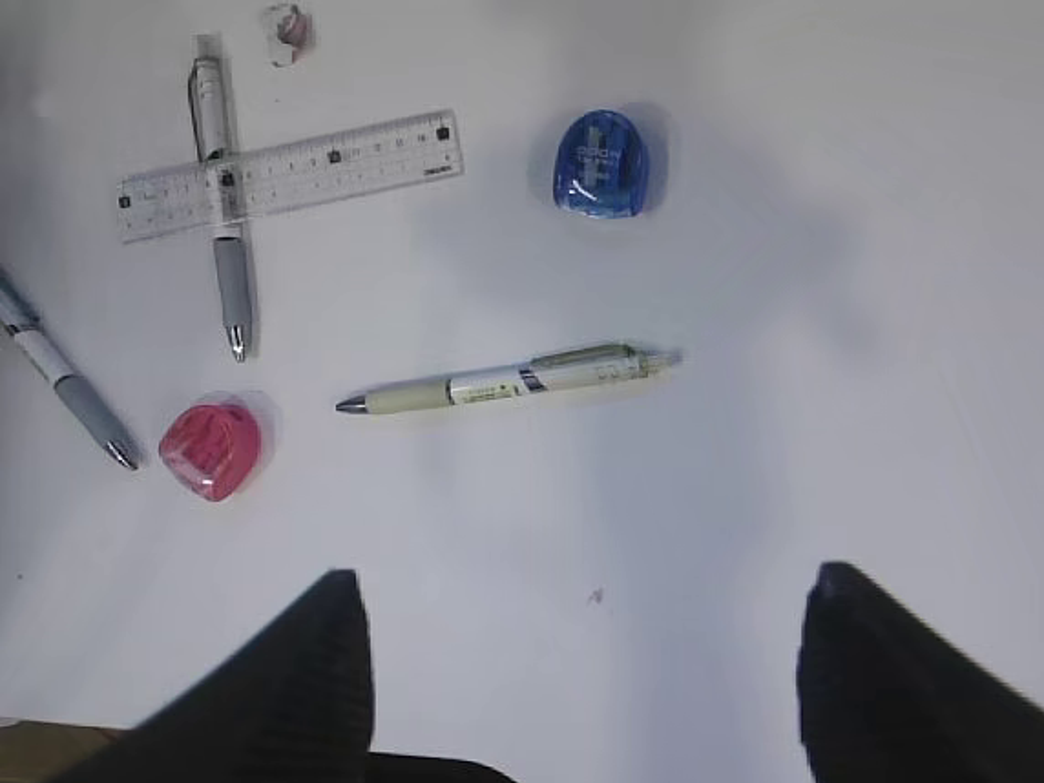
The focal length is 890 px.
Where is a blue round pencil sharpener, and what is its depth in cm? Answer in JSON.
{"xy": [603, 159], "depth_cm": 35.4}
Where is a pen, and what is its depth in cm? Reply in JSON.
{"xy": [610, 364], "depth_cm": 36.2}
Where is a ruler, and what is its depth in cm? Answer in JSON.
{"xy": [411, 150], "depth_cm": 39.2}
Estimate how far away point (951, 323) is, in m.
0.34
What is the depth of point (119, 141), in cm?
42.8
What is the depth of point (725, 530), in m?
0.36
